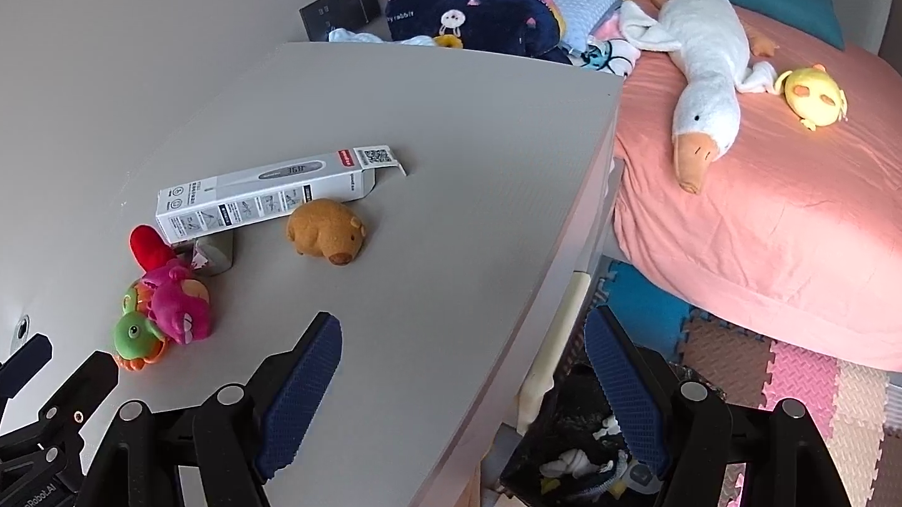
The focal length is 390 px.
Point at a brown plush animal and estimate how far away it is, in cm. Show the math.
Location: (322, 228)
Edge pixels: (318, 256), (334, 201)
Size in the image = √((334 − 318)² + (256 − 201)²) = 57 px
Physical size ≈ 3.3 cm
Depth = focal length × physical size ÷ size in the image = 390 × 3.3 ÷ 57 = 22.6 cm
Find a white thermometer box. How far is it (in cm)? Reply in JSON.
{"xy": [193, 208], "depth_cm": 19.1}
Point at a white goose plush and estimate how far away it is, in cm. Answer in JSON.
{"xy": [714, 56], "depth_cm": 68.4}
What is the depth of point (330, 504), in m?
0.13
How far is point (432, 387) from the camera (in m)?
0.17
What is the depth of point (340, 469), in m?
0.14
